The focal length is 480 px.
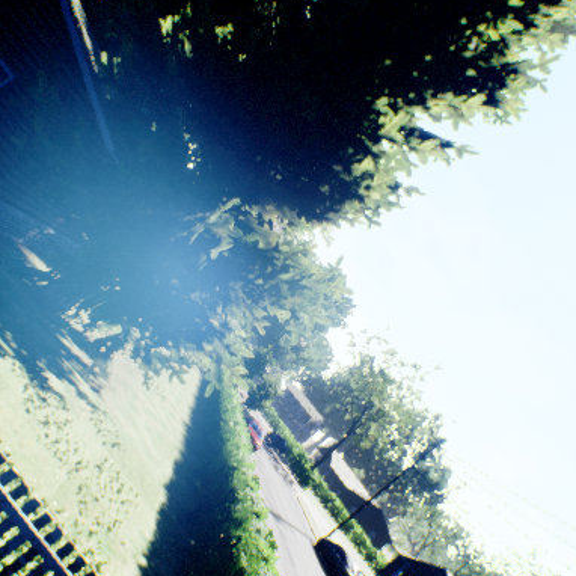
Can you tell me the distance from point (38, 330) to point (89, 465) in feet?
14.7

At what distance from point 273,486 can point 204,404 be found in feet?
28.2

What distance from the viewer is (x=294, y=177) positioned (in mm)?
14850

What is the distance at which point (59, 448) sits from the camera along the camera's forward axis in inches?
352

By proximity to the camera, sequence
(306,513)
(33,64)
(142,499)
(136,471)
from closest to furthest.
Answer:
(142,499) < (136,471) < (33,64) < (306,513)

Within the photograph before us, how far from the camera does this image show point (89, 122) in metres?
13.3

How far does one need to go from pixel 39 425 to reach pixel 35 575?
15.4ft

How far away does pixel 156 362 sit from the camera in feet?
39.7

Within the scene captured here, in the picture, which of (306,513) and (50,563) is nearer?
(50,563)

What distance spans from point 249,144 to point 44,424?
892 centimetres

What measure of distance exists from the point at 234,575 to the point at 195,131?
11.0 meters

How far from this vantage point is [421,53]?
1429 centimetres

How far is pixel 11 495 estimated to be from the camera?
4.78 m

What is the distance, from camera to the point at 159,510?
37.5 feet

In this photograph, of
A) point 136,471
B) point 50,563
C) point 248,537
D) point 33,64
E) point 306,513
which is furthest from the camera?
point 306,513

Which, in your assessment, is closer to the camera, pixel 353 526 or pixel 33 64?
pixel 33 64

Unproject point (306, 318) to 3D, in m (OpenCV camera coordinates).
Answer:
(0.57, 1.03, 15.75)

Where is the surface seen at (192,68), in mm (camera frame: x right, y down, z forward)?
(-2688, -6057, 13467)

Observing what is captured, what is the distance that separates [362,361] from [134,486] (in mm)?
58111

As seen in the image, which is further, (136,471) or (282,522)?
(282,522)

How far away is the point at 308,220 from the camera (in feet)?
52.9

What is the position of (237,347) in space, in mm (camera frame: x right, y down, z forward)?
(-1591, 1849, 14742)

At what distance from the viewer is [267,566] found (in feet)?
31.7
